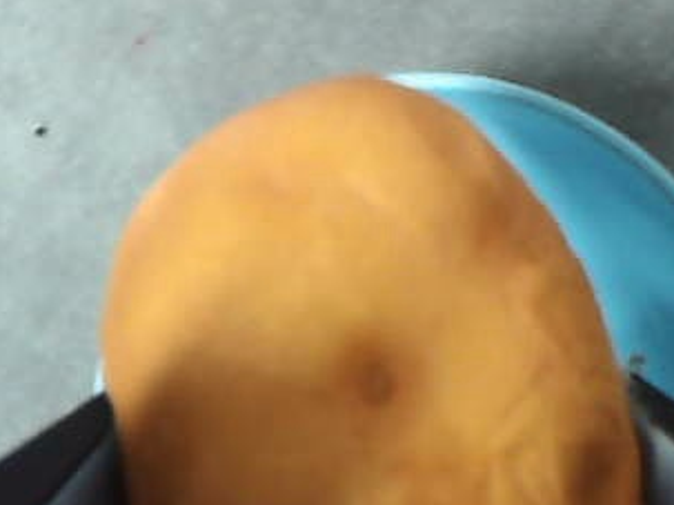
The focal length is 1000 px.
Give me the depth of the potato at (377, 417).
[A] 45 millimeters
[B] 95 millimeters
[C] 202 millimeters
[D] 21 millimeters
B
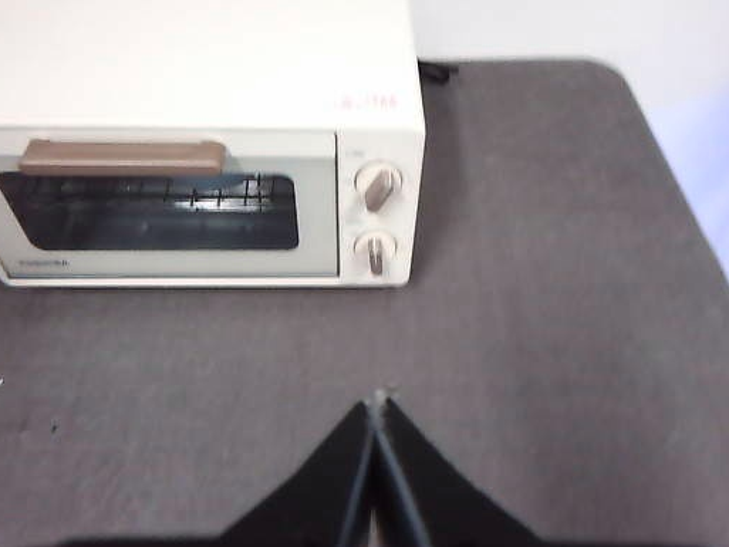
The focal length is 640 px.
Give me the depth of the surface at (654, 431).
[A] 113 millimeters
[B] 245 millimeters
[C] 532 millimeters
C
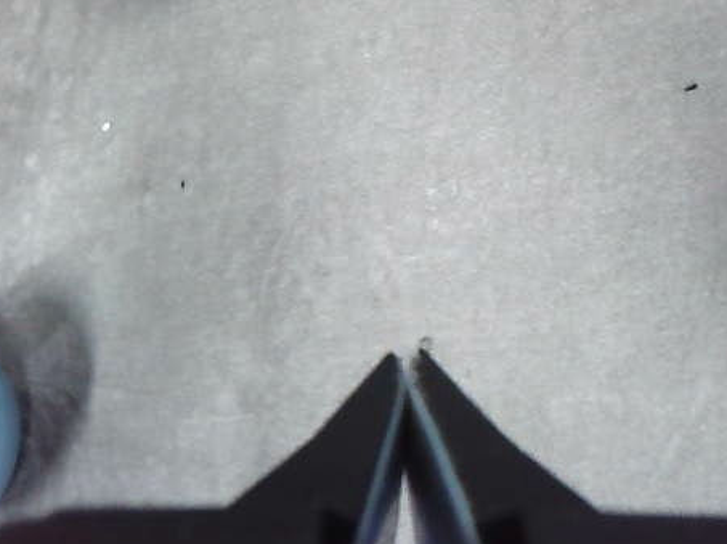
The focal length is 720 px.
Give me the depth of the table at (528, 167).
[A] 294 millimeters
[B] 158 millimeters
[C] 549 millimeters
[D] 85 millimeters
A
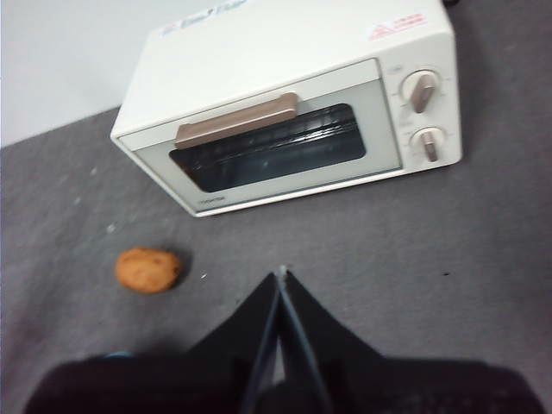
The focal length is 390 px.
Give me the depth of the oven at (293, 112).
[A] 199 millimeters
[B] 361 millimeters
B
